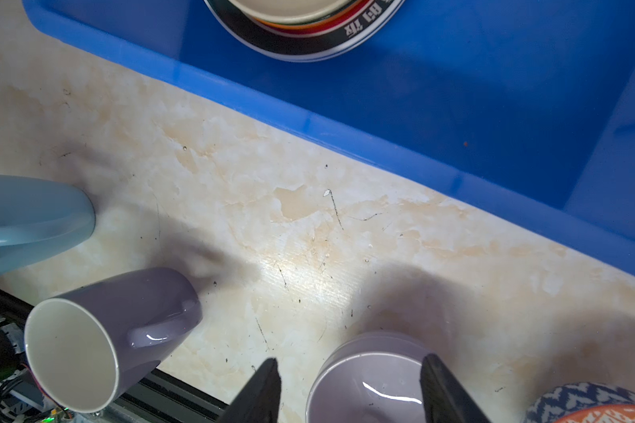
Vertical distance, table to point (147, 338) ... 7.2cm.
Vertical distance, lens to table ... 22.5cm.
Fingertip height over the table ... 14.1cm.
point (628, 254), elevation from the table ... 9.6cm.
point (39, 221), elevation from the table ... 5.3cm.
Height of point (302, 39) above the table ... 3.1cm.
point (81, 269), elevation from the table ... 0.0cm.
